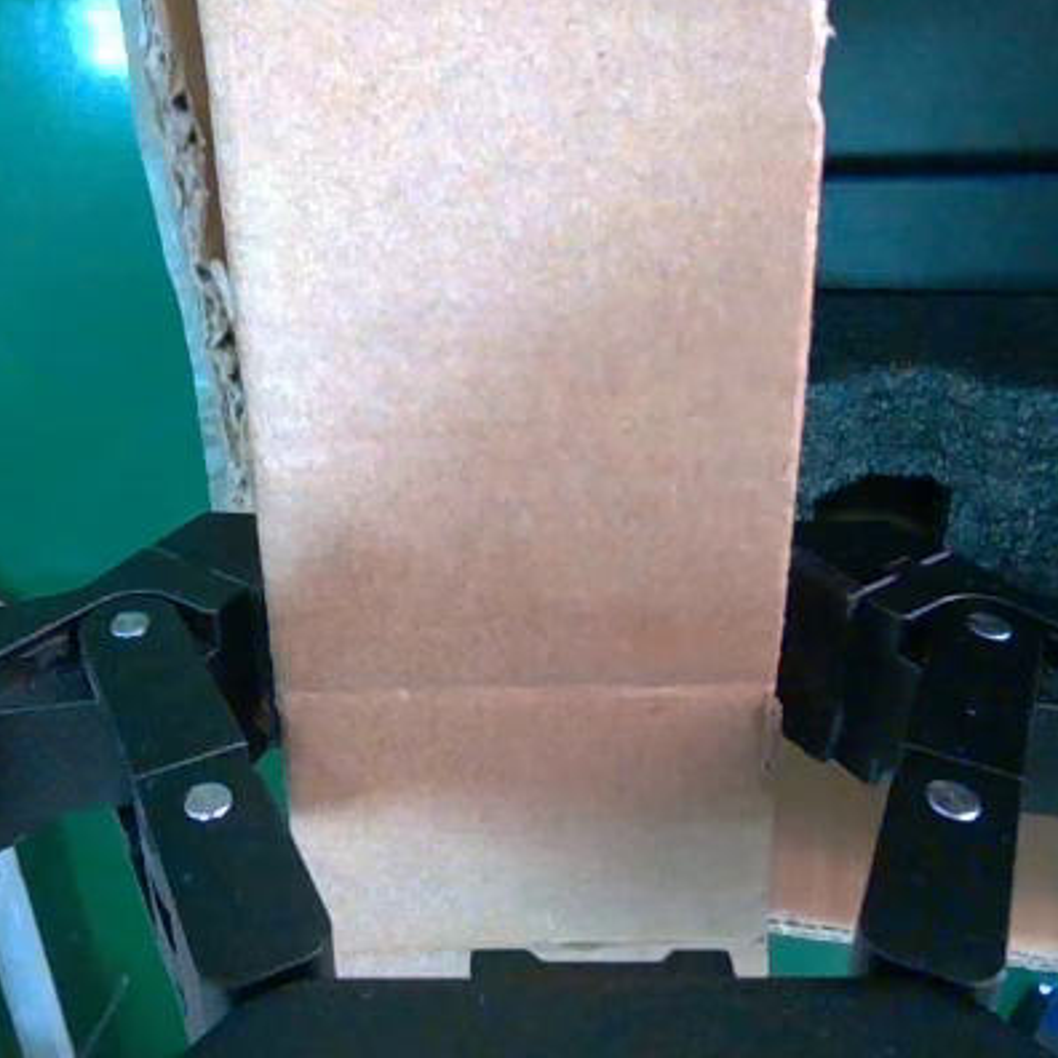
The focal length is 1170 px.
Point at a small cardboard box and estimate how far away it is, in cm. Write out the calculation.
Location: (514, 231)
Opposite edges: (247, 375), (802, 375)
Size in pixels = 802 - 247 = 555 px
Actual size: about 5.5 cm
Distance = focal length * actual size / size in pixels = 1170 * 5.5 / 555 = 11.6 cm
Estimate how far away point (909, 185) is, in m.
0.41
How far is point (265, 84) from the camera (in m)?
0.11
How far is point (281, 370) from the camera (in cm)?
11.6
